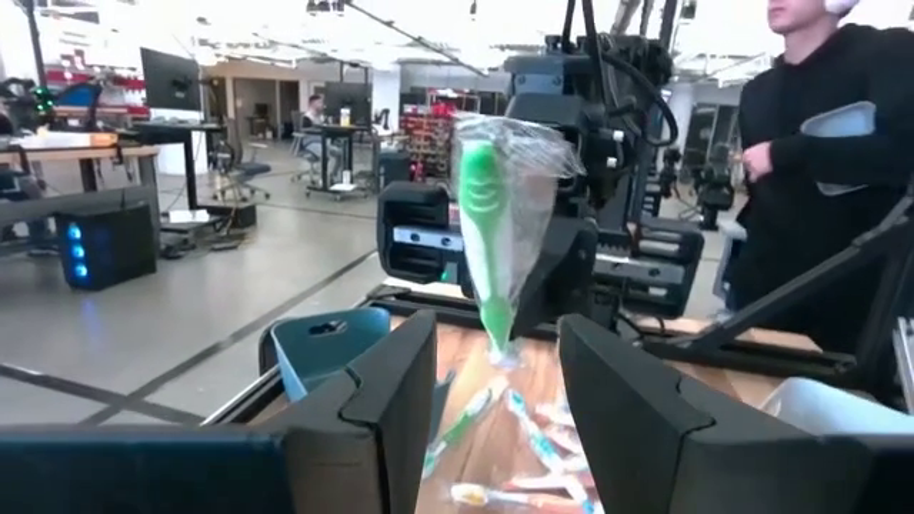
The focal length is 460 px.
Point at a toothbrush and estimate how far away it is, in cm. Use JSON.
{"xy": [483, 194], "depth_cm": 13.0}
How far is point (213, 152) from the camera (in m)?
5.244
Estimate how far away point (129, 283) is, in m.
3.200
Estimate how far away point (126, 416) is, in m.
1.848
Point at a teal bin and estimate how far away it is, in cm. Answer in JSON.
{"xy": [319, 341], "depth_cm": 56.1}
